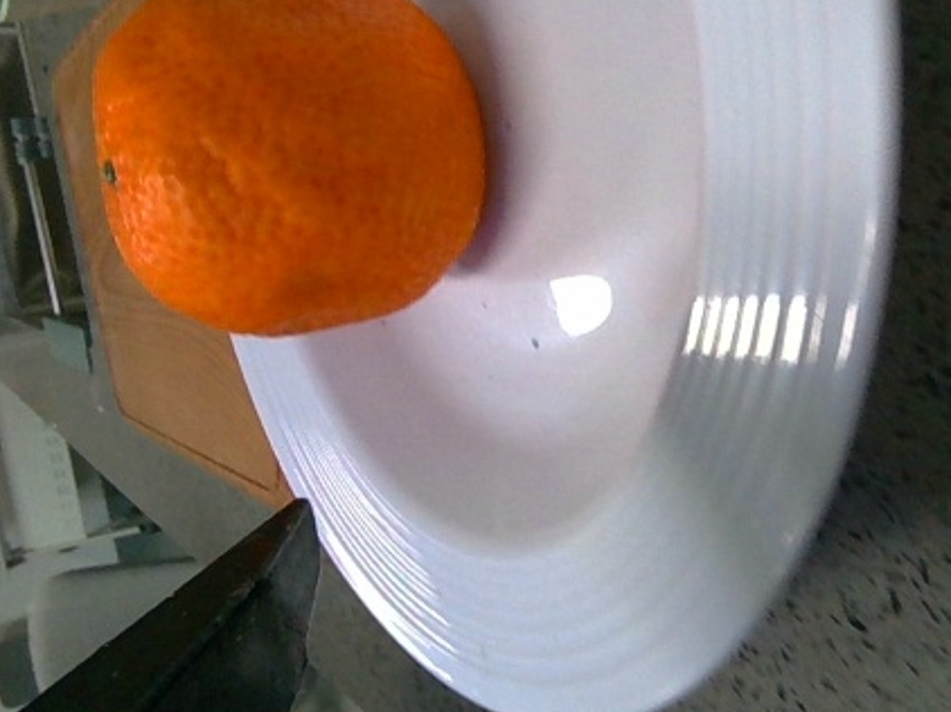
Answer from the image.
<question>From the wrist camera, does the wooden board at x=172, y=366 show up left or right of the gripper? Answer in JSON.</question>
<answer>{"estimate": "left"}</answer>
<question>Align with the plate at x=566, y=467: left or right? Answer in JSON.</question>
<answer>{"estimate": "left"}</answer>
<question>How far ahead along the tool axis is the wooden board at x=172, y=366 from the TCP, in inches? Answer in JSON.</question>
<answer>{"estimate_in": 11.5}</answer>
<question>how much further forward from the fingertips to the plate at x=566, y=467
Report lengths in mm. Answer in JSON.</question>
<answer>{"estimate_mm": 57}</answer>
